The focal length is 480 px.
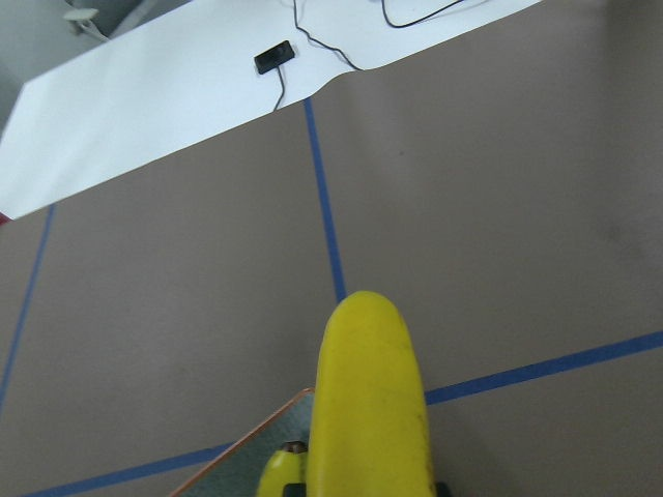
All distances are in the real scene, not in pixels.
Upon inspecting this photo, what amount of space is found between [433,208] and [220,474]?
0.282 m

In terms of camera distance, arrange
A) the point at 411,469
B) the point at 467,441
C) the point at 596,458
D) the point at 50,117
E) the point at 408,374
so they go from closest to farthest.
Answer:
the point at 411,469 → the point at 408,374 → the point at 596,458 → the point at 467,441 → the point at 50,117

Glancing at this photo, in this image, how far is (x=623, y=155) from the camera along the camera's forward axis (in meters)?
0.402

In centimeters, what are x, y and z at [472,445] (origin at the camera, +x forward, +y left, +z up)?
(32.8, -9.6, -13.3)

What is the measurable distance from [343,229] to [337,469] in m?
0.343

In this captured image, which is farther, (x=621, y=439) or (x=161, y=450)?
(x=161, y=450)

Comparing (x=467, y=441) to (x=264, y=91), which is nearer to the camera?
(x=467, y=441)

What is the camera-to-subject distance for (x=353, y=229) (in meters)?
0.466

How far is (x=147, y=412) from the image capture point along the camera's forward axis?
0.442m

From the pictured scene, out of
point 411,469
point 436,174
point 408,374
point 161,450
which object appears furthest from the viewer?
point 436,174

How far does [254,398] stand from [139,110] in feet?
2.529

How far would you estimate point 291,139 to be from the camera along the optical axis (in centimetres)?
57.3

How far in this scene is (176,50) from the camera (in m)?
1.057

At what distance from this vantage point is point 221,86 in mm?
905

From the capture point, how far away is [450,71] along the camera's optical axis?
53.4 centimetres

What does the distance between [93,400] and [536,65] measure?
1.831 ft

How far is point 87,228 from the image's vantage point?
24.84 inches

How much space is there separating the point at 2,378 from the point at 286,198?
14.99 inches

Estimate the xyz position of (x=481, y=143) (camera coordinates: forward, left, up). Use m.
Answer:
(0.464, -0.144, 0.103)

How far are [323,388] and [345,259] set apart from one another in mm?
291

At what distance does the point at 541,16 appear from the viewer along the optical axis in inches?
20.81

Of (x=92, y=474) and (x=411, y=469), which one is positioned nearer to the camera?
(x=411, y=469)

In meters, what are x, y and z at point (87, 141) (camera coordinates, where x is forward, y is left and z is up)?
(0.986, 0.501, 0.224)
